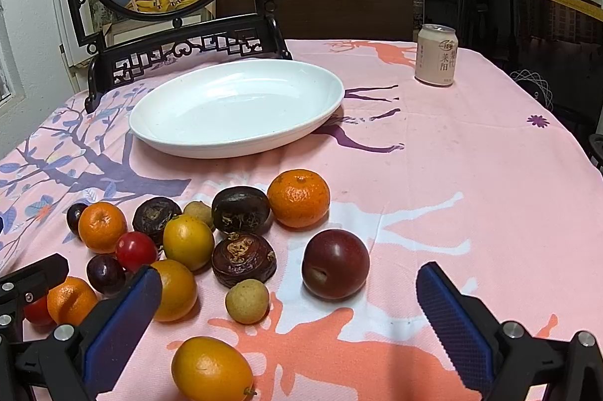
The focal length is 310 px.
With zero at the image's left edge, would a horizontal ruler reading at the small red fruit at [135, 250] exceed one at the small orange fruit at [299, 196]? no
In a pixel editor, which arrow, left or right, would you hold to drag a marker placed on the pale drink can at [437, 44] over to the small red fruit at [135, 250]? left
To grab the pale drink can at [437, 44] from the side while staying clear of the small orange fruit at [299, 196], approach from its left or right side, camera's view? right
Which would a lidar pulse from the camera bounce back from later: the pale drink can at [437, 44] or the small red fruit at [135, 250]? the pale drink can
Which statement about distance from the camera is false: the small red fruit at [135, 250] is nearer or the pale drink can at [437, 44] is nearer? the pale drink can is nearer
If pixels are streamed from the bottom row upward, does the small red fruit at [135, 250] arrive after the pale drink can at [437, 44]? no
